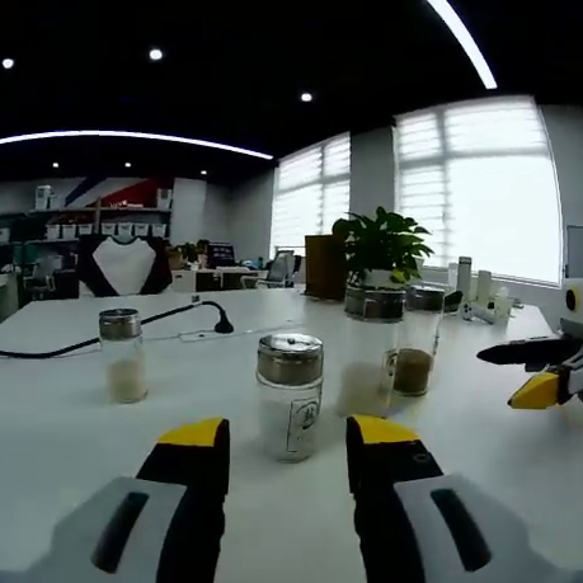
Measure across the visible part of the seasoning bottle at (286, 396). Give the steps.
Real span ≈ 4.1 cm
Opposite edges: (259, 395), (322, 398)
Span in pixels = sqrt((322 - 259)^2 + (398 - 395)^2) = 63 px
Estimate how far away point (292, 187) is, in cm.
398.5
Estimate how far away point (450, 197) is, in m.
2.064
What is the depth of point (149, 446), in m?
0.162
